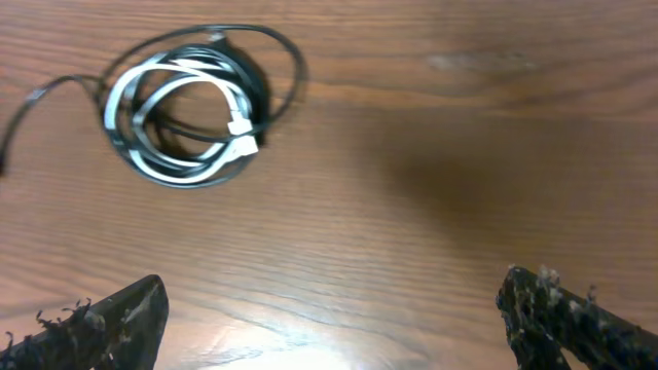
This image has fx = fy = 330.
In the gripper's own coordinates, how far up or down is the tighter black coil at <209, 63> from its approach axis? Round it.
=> 5 centimetres up
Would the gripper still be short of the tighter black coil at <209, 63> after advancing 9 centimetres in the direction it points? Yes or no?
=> yes
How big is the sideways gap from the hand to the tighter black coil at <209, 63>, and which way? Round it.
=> 10 centimetres left
